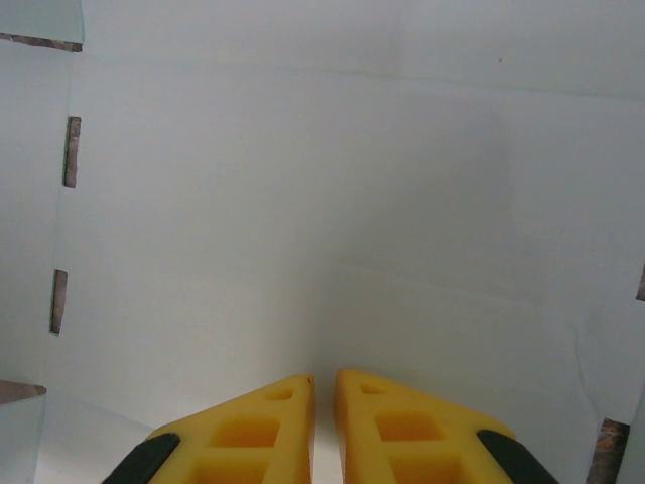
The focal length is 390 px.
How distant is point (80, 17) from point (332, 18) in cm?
7.2

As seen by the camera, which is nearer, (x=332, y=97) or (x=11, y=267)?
(x=332, y=97)

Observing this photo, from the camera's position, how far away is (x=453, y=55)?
0.271 ft

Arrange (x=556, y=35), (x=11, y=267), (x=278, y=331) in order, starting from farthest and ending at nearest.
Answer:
(x=11, y=267), (x=278, y=331), (x=556, y=35)

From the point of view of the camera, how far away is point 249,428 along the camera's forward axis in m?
0.071

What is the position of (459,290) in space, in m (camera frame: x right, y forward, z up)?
(0.029, 0.085, -0.011)

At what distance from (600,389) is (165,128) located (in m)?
0.117

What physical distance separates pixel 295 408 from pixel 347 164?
5.3 centimetres

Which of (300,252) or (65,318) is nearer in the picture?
(300,252)

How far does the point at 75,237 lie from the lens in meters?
0.113

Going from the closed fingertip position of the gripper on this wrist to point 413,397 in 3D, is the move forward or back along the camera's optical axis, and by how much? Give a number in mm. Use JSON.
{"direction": "back", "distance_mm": 17}

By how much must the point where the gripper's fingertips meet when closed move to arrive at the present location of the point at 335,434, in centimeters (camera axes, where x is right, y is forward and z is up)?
(0.2, 0.1, -1.1)

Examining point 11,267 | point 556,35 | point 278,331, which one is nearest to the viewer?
point 556,35

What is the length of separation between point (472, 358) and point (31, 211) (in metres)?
0.128

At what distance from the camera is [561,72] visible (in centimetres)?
7.8

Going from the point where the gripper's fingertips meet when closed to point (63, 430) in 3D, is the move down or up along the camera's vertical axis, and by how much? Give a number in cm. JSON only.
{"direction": "down", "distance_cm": 2.2}

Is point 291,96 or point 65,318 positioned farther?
point 65,318

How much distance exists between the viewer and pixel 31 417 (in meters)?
0.120

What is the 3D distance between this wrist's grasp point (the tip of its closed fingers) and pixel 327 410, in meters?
0.006

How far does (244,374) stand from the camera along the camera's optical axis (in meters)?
0.101

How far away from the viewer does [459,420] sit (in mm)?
66

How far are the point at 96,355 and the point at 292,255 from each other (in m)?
0.069

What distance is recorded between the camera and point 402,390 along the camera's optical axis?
0.079 metres

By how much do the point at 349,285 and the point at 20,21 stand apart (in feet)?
0.386

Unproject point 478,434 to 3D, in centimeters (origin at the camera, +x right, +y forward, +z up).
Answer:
(2.5, 6.2, -3.1)

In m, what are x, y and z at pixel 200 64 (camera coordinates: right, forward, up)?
(-0.031, 0.098, 0.045)

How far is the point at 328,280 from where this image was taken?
0.093 m
